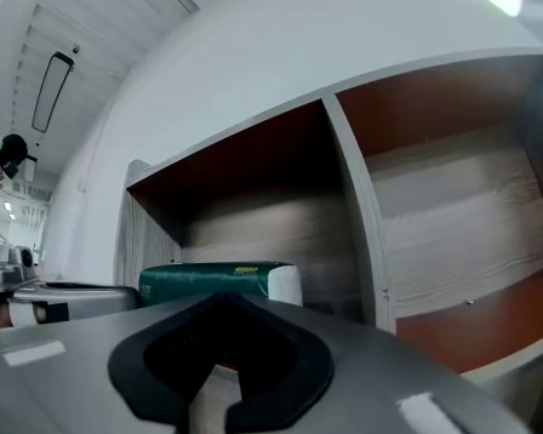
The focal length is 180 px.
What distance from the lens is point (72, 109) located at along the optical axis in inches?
45.81

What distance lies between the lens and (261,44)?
15.21 inches

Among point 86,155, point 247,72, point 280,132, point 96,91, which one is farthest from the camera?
point 96,91

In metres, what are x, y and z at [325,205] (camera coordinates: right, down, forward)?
(0.075, -0.016, 0.256)

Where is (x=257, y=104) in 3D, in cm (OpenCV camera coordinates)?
(-2.1, -23.1, 34.1)

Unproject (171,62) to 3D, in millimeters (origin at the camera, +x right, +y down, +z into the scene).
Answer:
(-446, -756, 624)

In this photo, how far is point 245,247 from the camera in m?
0.287

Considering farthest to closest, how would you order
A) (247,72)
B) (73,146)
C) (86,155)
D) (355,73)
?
(73,146)
(86,155)
(247,72)
(355,73)

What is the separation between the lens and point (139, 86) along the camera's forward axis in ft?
2.435

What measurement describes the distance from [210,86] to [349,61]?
0.363 metres

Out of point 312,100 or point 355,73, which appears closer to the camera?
point 312,100

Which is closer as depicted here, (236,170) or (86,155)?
(236,170)

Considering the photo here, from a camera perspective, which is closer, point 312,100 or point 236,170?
point 312,100

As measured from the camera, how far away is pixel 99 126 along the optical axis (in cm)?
99.5

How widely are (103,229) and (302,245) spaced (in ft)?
2.457

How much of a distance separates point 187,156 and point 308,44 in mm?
401

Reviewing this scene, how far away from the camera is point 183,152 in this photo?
190 mm

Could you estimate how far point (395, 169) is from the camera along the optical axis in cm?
22.7

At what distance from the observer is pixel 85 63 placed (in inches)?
32.19

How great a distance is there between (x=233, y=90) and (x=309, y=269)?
42.5 centimetres

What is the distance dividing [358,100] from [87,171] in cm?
151.3

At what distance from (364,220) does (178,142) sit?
47.5 cm

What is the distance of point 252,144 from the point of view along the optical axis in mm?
189
